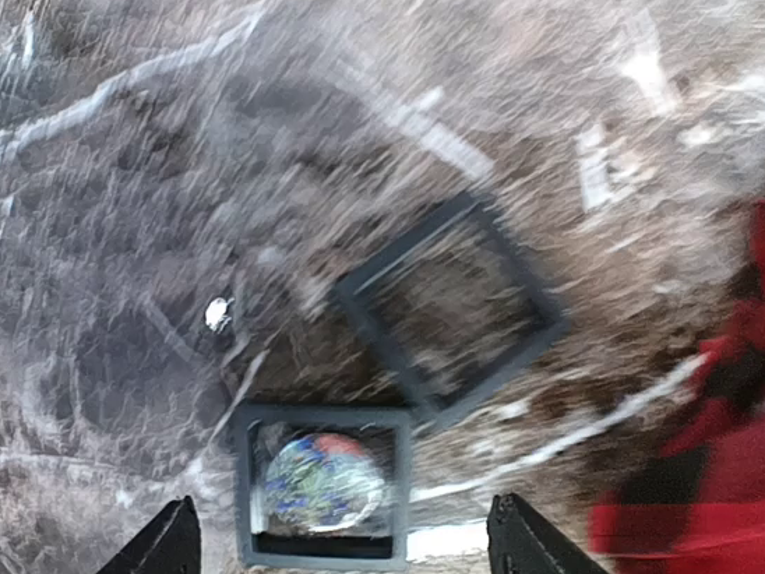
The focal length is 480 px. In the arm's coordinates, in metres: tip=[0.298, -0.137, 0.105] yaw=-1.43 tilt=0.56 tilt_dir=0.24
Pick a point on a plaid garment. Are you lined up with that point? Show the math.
Plaid garment: pixel (688, 530)
Where the gripper would land: (348, 447)
Offset right in the picture ≈ 0.108 m
Offset up in the picture ≈ -0.024 m
Picture right, in the arm's axes = (cos(yaw), sin(yaw)) = (cos(-1.43), sin(-1.43)) = (0.140, -0.990)
Picture up, in the arm's axes = (-sin(yaw), cos(yaw)) = (0.990, 0.140)
Move = offset right × picture right + offset up × picture up = 0.108 × (0.140, -0.990) + (-0.024) × (0.990, 0.140) = (-0.009, -0.110) m
Goal = tip + move = (0.298, -0.137) + (-0.009, -0.110) = (0.289, -0.247) m
Length of the move = √((-0.009)² + (-0.110)²) = 0.110 m
Lined up (within 0.02 m)? 0.110 ≥ 0.02, so no
